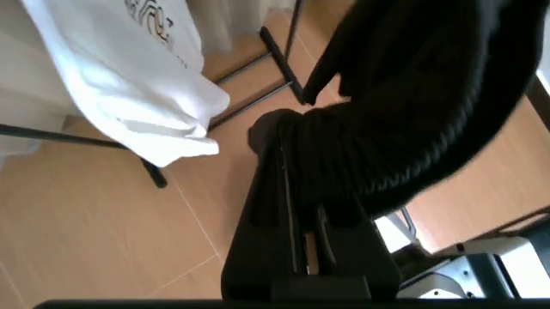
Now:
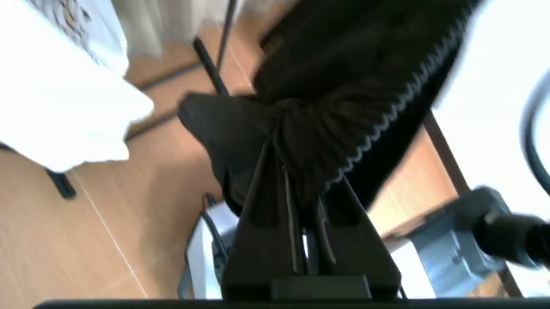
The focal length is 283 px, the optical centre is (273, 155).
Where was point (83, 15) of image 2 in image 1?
[168, 22]
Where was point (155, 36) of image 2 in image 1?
[225, 31]
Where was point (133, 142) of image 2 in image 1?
[211, 134]
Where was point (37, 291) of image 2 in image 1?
[143, 264]
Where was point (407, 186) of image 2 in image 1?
[504, 169]
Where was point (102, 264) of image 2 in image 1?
[191, 245]
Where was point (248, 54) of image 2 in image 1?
[317, 40]
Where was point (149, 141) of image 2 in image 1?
[225, 132]
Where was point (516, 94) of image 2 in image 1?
out of view
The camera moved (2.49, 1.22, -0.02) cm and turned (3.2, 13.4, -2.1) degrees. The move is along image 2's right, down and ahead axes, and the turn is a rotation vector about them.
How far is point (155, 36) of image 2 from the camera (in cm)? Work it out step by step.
In image 1: (225, 31)
Lens distortion: small
With the camera's turn undone = (225, 31) rotated by (-3.2, -13.4, 2.1) degrees = (159, 39)
Shift in x = 159 − 155 = 4 px, too small to triangulate
Depth ≈ 102.8 cm
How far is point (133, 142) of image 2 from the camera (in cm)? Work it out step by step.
In image 1: (211, 134)
Lens distortion: small
With the camera's turn undone = (211, 134) rotated by (-3.2, -13.4, 2.1) degrees = (137, 145)
Shift in x = 137 − 133 = 4 px, too small to triangulate
Depth ≈ 118.2 cm
